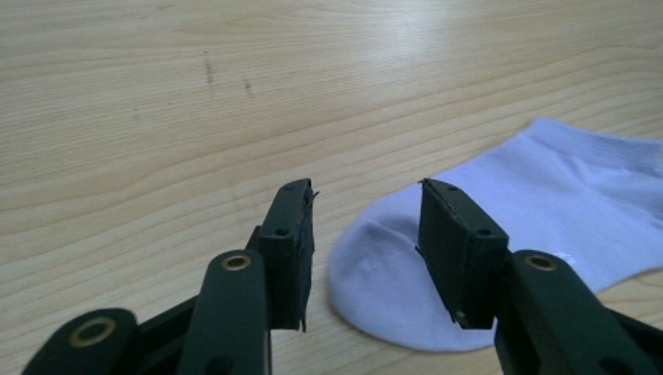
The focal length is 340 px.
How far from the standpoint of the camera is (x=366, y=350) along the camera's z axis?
0.447 ft

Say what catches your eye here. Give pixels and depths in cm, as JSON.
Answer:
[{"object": "pale lilac sock", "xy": [540, 227], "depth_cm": 16.7}]

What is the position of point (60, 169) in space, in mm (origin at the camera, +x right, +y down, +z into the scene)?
(-136, -9, 169)

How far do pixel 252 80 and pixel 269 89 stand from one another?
1.3 cm

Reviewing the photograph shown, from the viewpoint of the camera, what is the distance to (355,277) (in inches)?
5.77

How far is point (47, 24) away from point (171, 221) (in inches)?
7.00

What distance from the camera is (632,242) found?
166 mm

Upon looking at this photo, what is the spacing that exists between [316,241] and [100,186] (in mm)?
109

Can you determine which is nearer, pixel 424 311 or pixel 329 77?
pixel 424 311

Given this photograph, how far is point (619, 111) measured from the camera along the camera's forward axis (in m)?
0.210

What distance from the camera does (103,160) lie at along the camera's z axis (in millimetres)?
173

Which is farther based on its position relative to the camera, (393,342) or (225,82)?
(225,82)

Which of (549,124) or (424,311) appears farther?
(549,124)

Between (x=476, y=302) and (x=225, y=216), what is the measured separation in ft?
0.390

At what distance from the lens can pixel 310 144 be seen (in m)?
0.185

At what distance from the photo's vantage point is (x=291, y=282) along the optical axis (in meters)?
0.076

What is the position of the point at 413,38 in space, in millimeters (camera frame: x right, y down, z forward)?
(57, -104, 234)

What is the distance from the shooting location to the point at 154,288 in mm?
143
